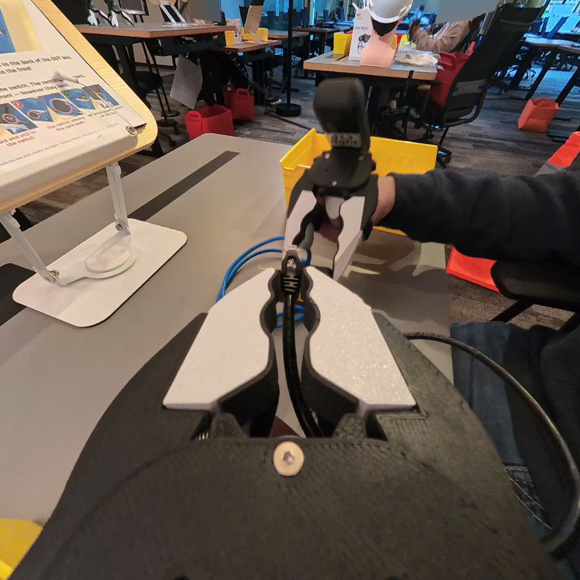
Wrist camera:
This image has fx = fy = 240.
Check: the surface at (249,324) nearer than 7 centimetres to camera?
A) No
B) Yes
A
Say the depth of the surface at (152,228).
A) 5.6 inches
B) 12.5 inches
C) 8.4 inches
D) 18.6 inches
D
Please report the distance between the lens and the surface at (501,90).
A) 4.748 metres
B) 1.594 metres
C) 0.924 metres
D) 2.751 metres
A
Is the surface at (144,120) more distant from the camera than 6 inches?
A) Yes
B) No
A
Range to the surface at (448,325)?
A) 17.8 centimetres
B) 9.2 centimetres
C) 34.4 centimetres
C
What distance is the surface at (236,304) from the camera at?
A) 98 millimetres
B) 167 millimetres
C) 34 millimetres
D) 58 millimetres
A
